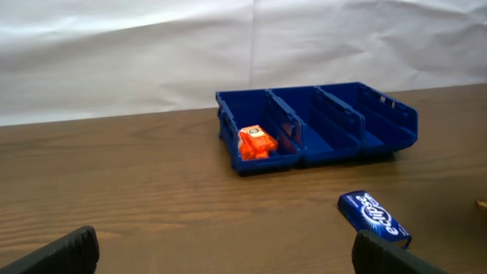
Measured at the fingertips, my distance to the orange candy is 32 cm.
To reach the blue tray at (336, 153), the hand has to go right.
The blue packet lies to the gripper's right.
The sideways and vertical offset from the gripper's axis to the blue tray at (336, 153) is 16 cm right and 12 cm down.
